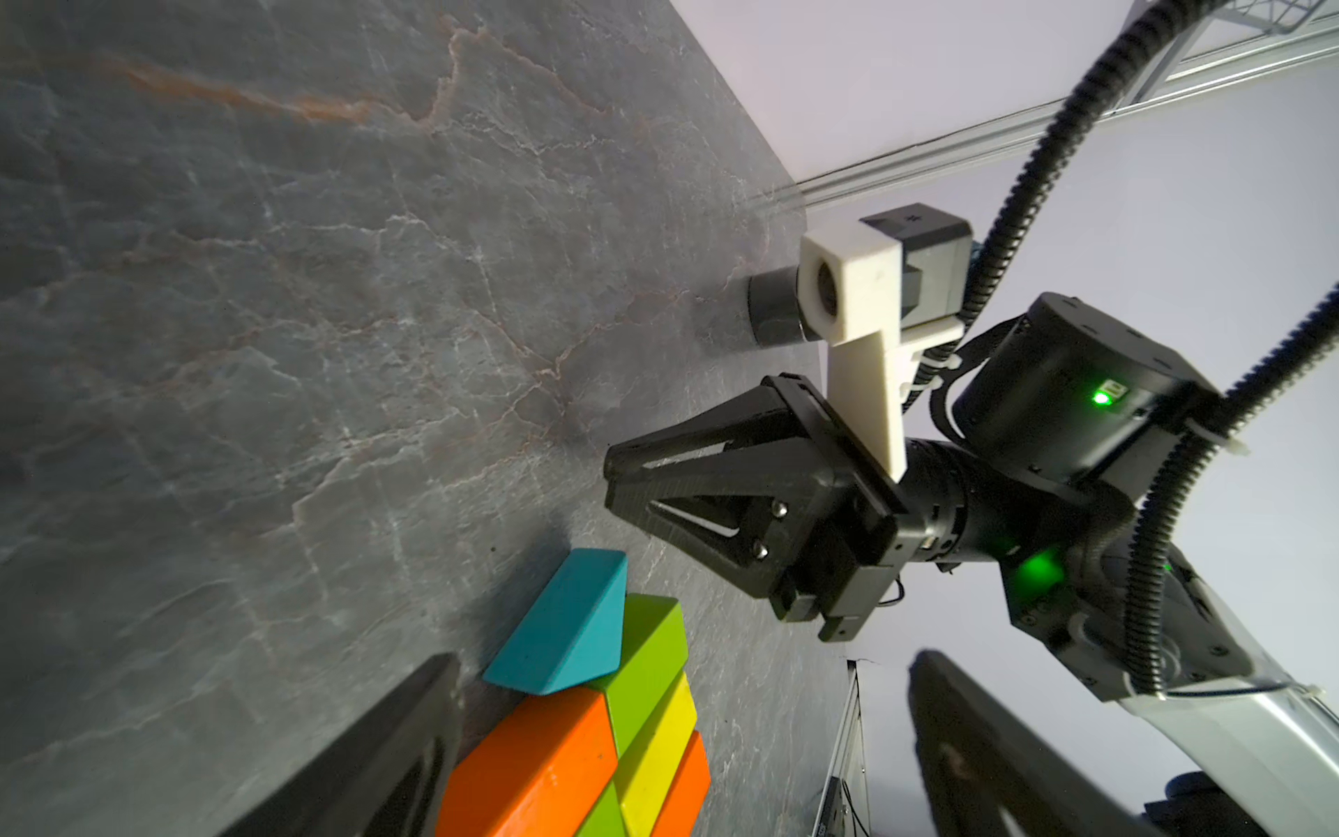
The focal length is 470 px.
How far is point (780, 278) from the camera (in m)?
0.425
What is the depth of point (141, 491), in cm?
9.6
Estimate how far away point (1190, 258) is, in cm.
56.9
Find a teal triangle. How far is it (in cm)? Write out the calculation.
Location: (565, 646)
Edge pixels: (534, 602), (620, 663)
Size in the image = sqrt((620 - 534)^2 + (663 - 602)^2) = 105 px
Actual size ≈ 3.9 cm
Depth = focal length * actual size / size in the image = 470 * 3.9 / 105 = 17.5 cm
